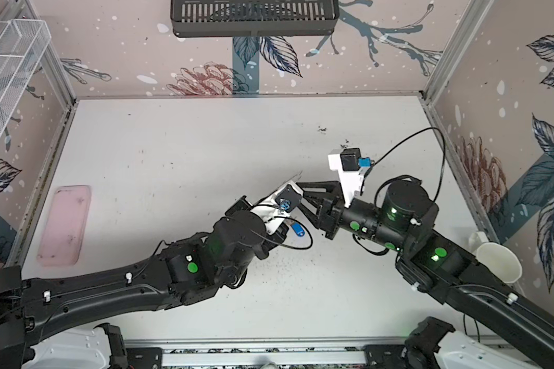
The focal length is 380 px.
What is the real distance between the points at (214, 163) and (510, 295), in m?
0.727
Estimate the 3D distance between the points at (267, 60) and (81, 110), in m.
0.632
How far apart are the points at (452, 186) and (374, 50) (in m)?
0.453
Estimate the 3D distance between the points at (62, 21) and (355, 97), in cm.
94.9
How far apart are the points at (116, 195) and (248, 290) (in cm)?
42.7
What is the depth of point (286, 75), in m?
1.244
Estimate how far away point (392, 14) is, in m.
1.072
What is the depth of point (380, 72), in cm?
123.0
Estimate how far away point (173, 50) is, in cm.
118.0
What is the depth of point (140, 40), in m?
1.146
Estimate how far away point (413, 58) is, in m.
1.186
